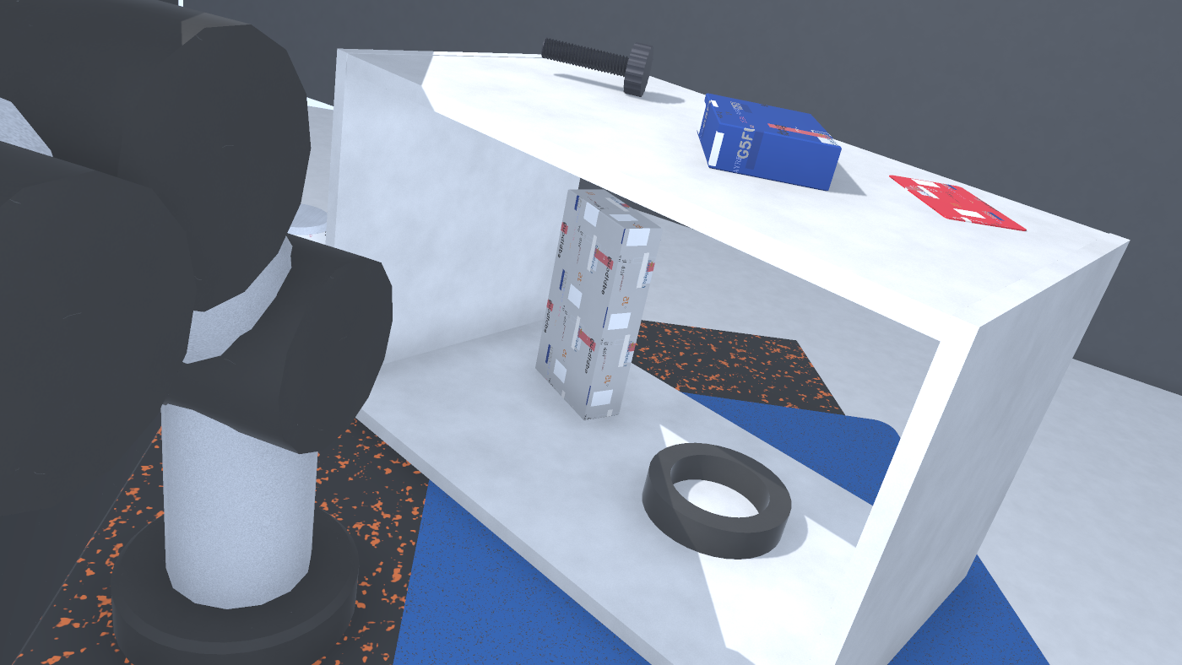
From where the picture was taken, the box seen at (596, 300) is about 70.9 centimeters away.
The estimated distance from the card seen at (956, 203) to pixel (278, 543) is 44.6 centimeters.
The bolt seen at (606, 62) has a depth from the camera of 66.2 centimeters.
The difference in camera distance, pixel (868, 167) minus pixel (288, 302), is 22.0 centimeters.
The photo places the card seen at (956, 203) at a depth of 54.6 centimeters.
